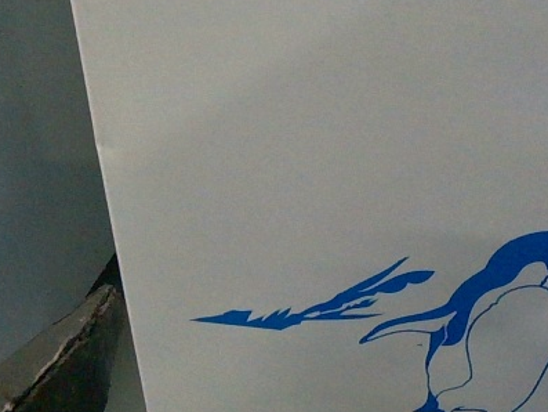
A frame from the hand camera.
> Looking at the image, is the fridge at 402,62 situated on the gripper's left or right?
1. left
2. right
2
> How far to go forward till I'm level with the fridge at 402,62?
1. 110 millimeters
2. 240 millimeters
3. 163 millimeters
1
